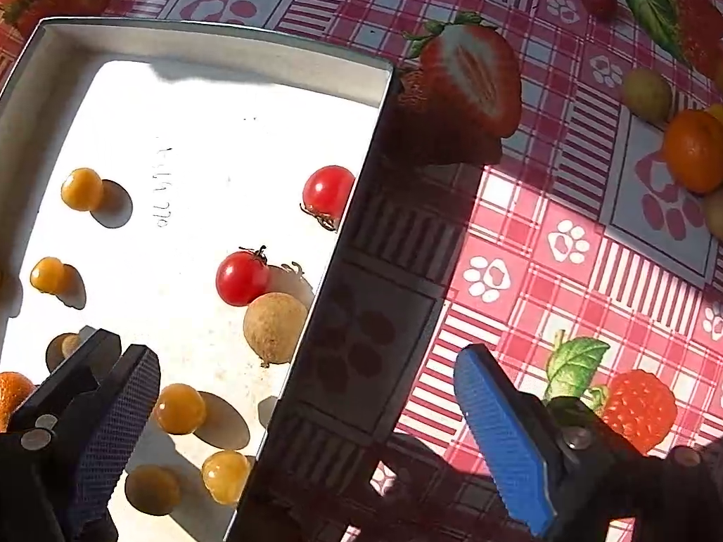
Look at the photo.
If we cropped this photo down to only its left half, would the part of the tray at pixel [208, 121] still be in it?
Yes

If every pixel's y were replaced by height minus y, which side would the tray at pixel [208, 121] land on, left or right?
Left

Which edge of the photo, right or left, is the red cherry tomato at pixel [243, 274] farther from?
Right

